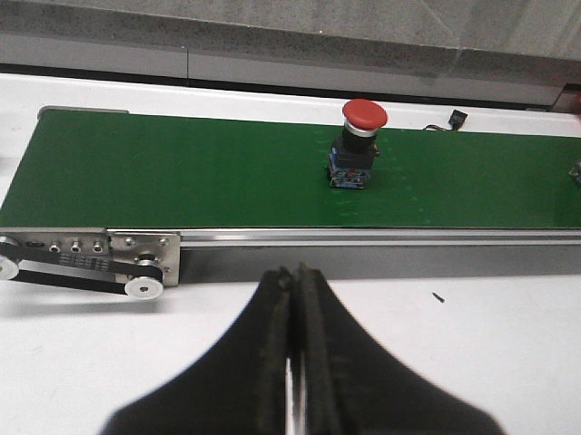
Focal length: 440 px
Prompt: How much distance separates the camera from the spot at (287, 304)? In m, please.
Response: 0.103m

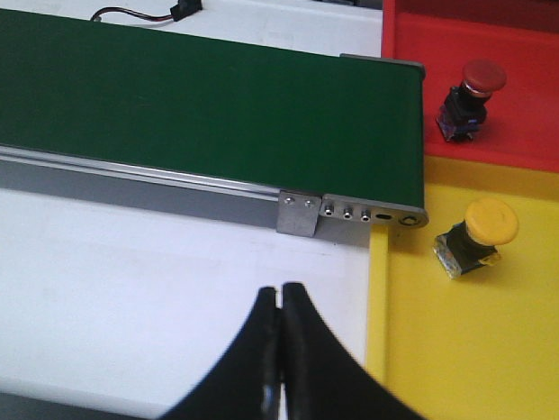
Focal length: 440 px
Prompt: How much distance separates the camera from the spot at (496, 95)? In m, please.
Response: 0.485m

